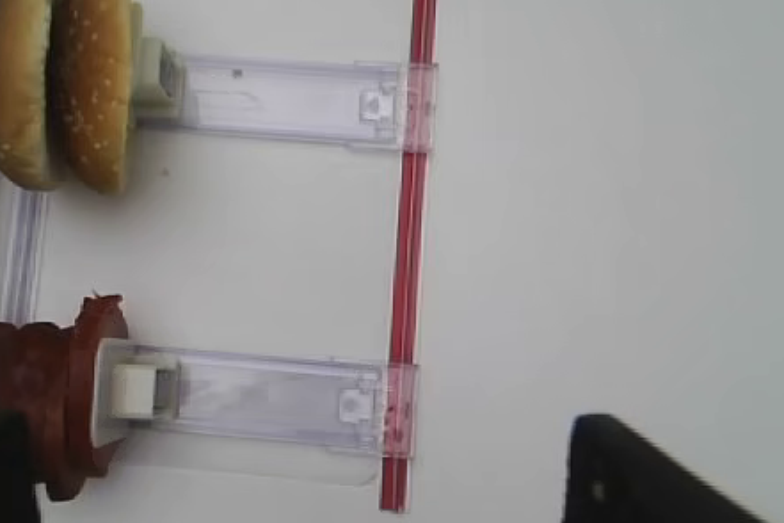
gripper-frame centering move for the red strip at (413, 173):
Right by 5.0 cm and down by 3.7 cm.
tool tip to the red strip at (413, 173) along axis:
25.9 cm.
